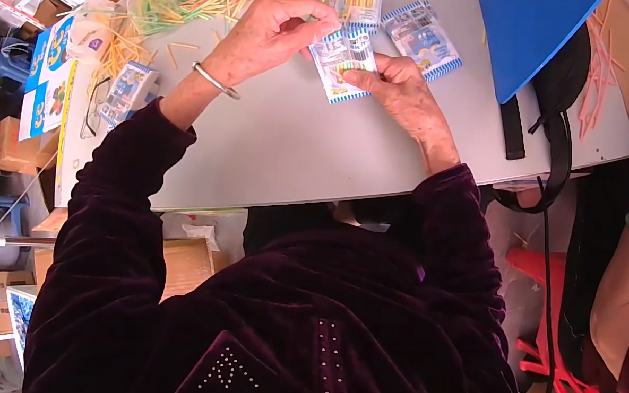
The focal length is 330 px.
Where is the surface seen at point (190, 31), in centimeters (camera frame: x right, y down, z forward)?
(-20.1, -26.9, 45.7)

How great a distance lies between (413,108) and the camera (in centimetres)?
30.4

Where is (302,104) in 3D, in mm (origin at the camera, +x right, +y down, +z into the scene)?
(-14, -113, 391)

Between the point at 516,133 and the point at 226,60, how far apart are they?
0.336 meters

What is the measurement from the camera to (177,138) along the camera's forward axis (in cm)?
34.5

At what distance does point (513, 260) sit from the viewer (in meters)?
0.902

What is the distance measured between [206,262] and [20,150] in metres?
1.648

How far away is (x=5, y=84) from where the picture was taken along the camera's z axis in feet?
4.771

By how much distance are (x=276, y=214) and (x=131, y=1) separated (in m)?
0.510

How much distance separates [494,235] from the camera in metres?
0.927

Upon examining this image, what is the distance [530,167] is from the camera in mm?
337

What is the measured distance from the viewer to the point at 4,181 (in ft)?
5.119

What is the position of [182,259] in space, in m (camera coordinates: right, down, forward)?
(-0.263, 0.134, 0.615)

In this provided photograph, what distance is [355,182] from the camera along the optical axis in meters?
0.394

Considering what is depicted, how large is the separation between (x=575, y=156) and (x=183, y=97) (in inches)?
18.29

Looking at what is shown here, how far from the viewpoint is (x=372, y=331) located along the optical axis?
25.7 centimetres
